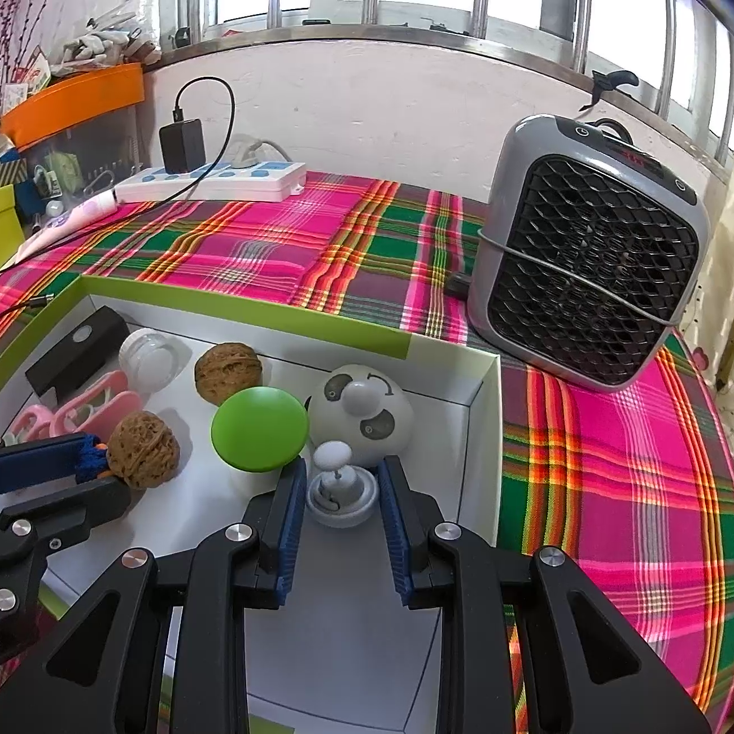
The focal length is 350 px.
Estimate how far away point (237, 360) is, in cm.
14.0
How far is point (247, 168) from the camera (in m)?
0.329
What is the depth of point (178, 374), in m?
0.162
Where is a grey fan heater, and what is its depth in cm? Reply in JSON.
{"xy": [593, 240], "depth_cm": 11.2}
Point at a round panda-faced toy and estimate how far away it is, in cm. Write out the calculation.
Location: (361, 409)
Edges: (316, 391), (409, 440)
Size in pixels = √((409 − 316)² + (440 − 391)²) = 105 px
True size ≈ 4.2 cm
Distance from the camera = focal length × true size / size in pixels = 350 × 4.2 / 105 = 14.0 cm
